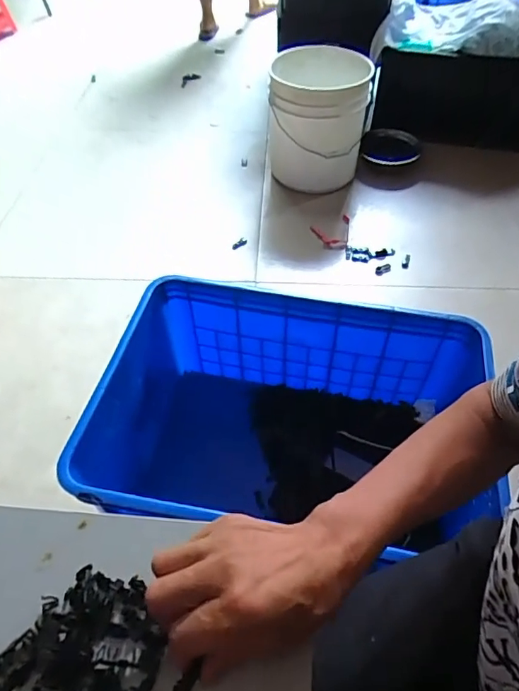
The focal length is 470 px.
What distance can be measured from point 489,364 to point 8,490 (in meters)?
0.922

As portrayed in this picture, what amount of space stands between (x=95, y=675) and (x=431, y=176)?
165.3 cm

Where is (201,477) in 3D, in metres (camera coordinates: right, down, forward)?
(-0.112, 0.257, 0.951)

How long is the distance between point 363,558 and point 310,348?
0.635m

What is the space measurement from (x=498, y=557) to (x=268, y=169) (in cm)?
165.9

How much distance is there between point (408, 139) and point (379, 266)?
559mm

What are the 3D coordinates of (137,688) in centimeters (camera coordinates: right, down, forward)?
(-7.5, 21.1, 31.1)

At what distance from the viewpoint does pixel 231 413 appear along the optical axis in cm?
101.6

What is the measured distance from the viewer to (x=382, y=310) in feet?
2.722

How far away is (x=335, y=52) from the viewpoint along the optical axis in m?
1.429

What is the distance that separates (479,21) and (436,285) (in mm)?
837

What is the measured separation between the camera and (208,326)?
963 mm

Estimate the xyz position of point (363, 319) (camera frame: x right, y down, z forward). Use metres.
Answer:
(0.187, -0.047, 0.845)

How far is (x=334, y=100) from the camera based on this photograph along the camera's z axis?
4.220 ft

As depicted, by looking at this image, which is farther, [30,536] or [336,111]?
[336,111]

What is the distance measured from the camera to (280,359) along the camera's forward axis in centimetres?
98.4

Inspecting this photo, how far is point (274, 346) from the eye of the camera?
0.954 metres

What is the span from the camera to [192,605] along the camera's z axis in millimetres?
285

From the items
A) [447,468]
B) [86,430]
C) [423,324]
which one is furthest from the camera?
[423,324]

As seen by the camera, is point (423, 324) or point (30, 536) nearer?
point (30, 536)

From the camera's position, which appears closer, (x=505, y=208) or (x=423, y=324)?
(x=423, y=324)

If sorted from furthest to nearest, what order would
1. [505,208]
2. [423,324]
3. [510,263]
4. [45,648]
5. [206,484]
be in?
[505,208] > [510,263] > [206,484] > [423,324] > [45,648]

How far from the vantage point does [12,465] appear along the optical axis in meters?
1.000
